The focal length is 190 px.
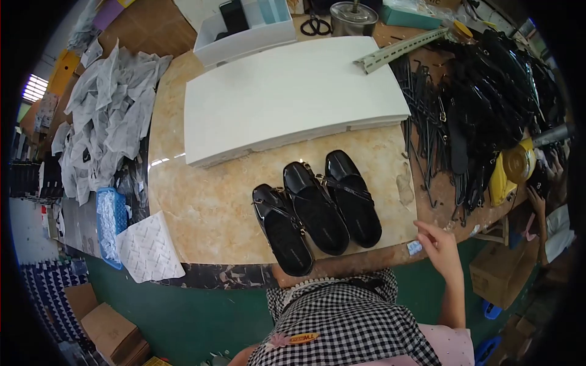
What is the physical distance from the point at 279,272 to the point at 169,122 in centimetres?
57.7

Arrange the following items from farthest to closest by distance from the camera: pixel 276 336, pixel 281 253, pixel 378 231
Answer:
pixel 281 253 → pixel 378 231 → pixel 276 336

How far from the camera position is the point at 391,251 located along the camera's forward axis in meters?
0.409

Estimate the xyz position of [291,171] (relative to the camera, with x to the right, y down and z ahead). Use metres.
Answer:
(-0.012, -0.039, 0.455)

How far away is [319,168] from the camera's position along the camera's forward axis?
43.7cm

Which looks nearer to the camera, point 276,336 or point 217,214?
point 276,336

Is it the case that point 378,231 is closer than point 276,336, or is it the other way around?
point 276,336

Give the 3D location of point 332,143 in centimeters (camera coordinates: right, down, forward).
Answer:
(8.5, -10.7, 43.6)

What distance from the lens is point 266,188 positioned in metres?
0.424

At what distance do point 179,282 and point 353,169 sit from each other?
0.622 m

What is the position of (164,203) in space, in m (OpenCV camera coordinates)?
(-0.407, 0.049, 0.474)

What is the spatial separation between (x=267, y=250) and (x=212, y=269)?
0.188 m

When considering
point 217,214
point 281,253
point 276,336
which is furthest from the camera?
point 217,214

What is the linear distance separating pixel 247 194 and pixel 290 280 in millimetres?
242

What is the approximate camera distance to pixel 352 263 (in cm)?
41.8

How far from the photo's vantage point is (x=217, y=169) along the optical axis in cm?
46.1

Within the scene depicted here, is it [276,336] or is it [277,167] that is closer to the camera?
[276,336]

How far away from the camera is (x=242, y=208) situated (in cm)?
44.9

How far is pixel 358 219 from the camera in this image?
402 mm

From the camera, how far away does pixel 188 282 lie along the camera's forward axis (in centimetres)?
46.5

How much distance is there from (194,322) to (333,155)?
1.552 meters

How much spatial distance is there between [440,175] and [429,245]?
240mm

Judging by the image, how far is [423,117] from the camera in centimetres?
39.7
